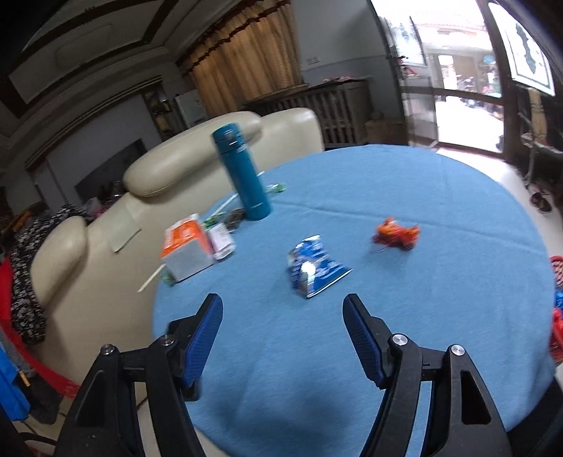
**how far away is the spot at pixel (302, 391) from the camera in this shot**
Seen from the camera, the spot at pixel (302, 391) lies at a depth of 7.6 in.

**distance camera the crumpled blue wrapper near (314, 269)**
The range from the camera to the crumpled blue wrapper near (314, 269) is 12.2 in.

**depth from camera for the tabletop near (405, 316)**
In camera coordinates, the tabletop near (405, 316) has a depth of 8.6 in.

**So how far away from us is the spot at pixel (424, 154) in this picture?**
The spot at pixel (424, 154) appears at a camera distance of 20.5 in.

**What's the camera depth reading for the spot at pixel (293, 90)?**
The range from the camera to the spot at pixel (293, 90) is 74.6 in.

